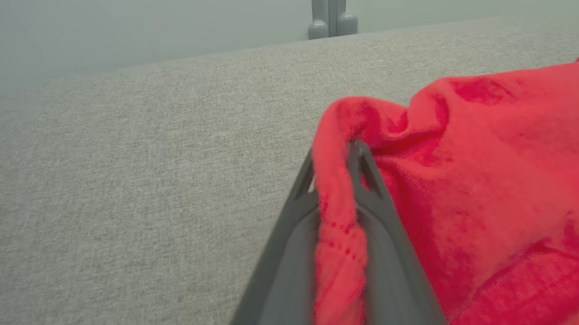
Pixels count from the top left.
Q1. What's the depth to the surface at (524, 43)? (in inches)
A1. 10 inches.

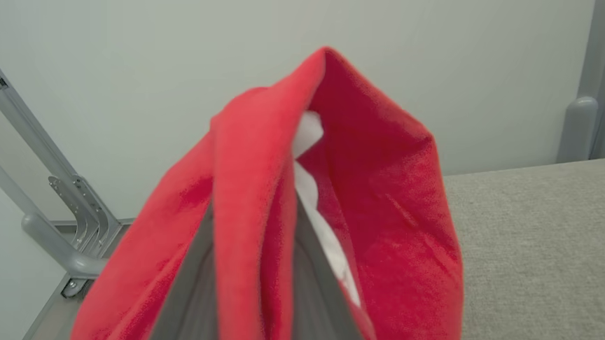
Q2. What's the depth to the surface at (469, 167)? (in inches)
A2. 25 inches.

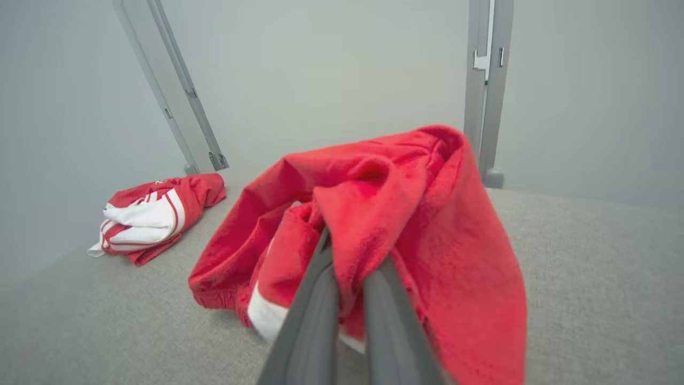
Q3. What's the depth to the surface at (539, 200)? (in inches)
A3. 12 inches.

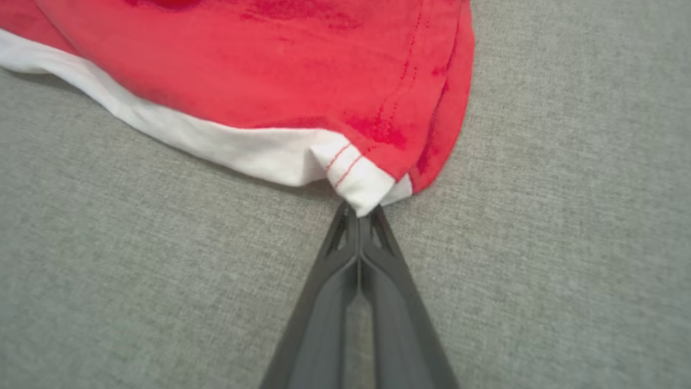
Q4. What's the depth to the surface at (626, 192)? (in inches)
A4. 4 inches.

